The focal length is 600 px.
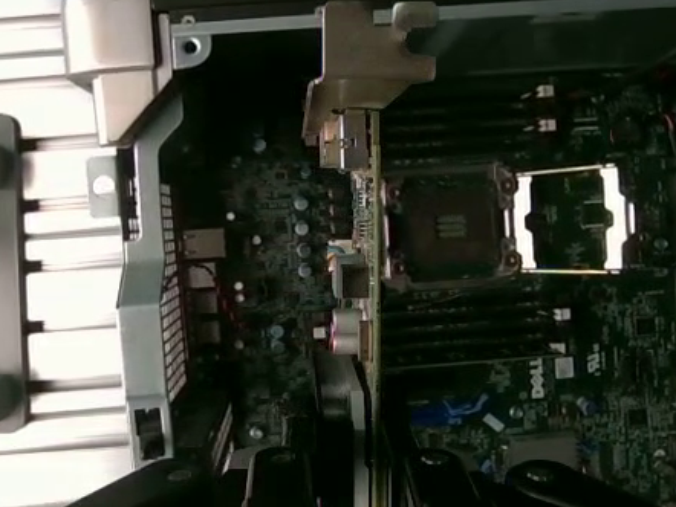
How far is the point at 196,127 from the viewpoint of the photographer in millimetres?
299

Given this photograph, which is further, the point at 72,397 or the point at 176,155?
the point at 72,397

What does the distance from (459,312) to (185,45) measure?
23.7 cm

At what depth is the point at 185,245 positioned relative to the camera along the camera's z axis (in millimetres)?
342

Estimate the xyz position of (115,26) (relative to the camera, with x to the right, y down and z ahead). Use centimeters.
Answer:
(-8.3, -8.4, 21.7)

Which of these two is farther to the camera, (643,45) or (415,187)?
(415,187)

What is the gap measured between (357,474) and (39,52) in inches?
14.24

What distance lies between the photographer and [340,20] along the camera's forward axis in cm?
13.0

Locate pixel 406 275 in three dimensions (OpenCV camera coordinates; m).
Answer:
(0.042, 0.014, 0.377)

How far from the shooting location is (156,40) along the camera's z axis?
220 mm

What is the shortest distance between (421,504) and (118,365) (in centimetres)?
33.5

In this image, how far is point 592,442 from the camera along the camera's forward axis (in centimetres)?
39.3

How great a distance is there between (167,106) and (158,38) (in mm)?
26

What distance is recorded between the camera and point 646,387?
39.4cm

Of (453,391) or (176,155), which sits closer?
(176,155)

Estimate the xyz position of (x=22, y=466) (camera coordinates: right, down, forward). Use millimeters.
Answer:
(-208, 141, 389)

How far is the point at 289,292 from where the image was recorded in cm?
37.6

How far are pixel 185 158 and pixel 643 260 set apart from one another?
0.289 m

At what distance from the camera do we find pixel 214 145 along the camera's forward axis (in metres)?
0.369

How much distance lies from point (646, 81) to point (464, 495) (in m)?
0.367

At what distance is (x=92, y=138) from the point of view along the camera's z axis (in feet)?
1.254
